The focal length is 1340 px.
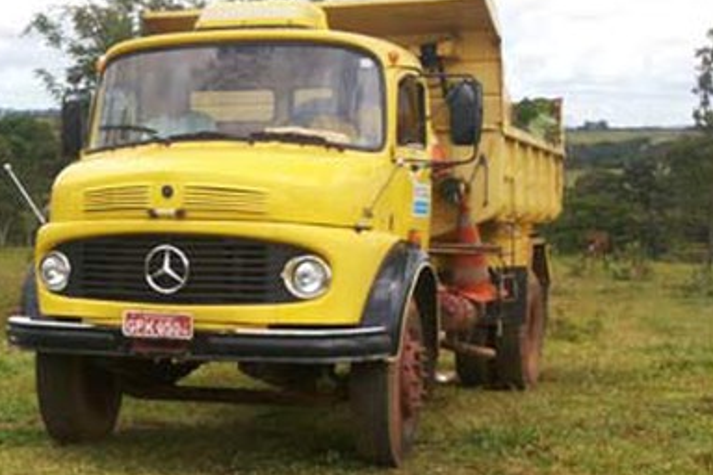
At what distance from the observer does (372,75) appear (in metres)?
7.72

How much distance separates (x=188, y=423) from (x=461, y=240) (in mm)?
2299

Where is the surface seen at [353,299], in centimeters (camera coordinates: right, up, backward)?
(-1, -31, -679)

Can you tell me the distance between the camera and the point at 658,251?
147ft

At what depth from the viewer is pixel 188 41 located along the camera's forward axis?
7.89 metres

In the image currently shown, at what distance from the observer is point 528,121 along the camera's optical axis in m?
12.7

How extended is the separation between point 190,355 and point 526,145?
17.3 ft

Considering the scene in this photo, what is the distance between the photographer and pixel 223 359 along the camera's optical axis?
6656 mm

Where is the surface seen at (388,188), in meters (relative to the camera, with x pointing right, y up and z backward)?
(0.18, 0.28, -7.47)

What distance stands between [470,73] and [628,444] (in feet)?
11.1

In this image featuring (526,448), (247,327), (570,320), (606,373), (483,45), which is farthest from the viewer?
(570,320)

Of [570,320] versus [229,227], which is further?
[570,320]

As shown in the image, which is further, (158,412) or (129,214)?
(158,412)

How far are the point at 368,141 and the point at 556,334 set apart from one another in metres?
10.4

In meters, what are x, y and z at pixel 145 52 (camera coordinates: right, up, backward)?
(-1.26, 1.10, -7.94)

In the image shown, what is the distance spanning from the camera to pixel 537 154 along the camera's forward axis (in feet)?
39.5

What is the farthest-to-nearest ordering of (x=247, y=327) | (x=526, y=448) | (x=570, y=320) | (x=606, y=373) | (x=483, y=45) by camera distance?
(x=570, y=320) > (x=606, y=373) > (x=483, y=45) > (x=526, y=448) > (x=247, y=327)

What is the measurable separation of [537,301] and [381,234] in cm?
517

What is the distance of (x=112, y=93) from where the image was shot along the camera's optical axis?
7.97m

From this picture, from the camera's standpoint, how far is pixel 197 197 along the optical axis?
22.1ft

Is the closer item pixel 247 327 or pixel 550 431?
pixel 247 327

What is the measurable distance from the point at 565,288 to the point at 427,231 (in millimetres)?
21306

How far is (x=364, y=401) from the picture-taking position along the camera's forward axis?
278 inches
